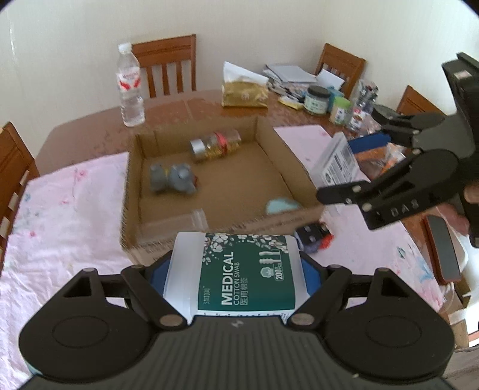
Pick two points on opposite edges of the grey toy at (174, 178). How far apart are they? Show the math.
Actual size ~ 7.1 cm
Opposite edges: (150, 177), (197, 179)
Apparent size = sqrt((197 - 150)**2 + (179 - 177)**2) = 47 px
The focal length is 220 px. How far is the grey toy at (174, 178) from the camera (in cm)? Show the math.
Depth = focal length * actual size / apparent size = 220 * 7.1 / 47 = 33.2 cm
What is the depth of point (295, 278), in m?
0.114
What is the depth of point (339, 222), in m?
0.340
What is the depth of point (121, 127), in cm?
50.6
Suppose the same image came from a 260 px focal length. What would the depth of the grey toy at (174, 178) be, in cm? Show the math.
Depth = focal length * actual size / apparent size = 260 * 7.1 / 47 = 39.3 cm
